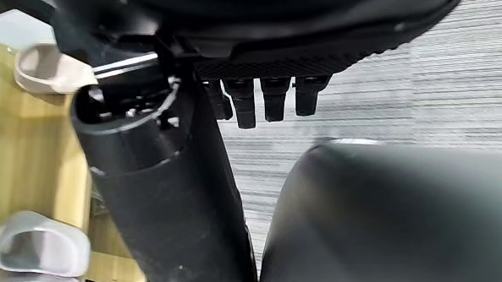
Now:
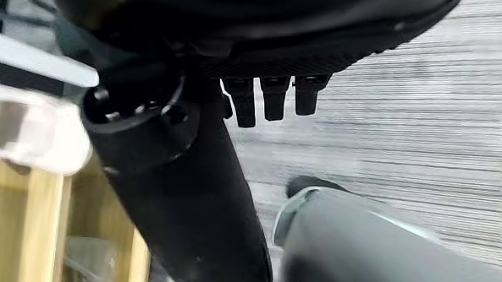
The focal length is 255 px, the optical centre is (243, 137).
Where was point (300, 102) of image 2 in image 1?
on the gripper
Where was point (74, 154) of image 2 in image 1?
hidden
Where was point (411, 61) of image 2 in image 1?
hidden
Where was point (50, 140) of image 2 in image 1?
hidden
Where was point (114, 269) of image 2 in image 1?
hidden
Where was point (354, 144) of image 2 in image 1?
hidden
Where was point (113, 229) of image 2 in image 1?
hidden
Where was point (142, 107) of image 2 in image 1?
on the gripper
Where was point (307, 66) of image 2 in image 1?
on the gripper
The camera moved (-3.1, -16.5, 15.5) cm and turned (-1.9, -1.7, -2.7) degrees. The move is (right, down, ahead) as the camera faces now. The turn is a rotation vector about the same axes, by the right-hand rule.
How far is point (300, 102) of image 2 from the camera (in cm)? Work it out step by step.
Match in image 1: it moves with the camera, so can't triangulate
Depth by eye ~ 14.0 cm
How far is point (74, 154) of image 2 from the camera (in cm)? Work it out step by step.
Match in image 1: hidden, so can't triangulate
Depth by eye ~ 31.0 cm
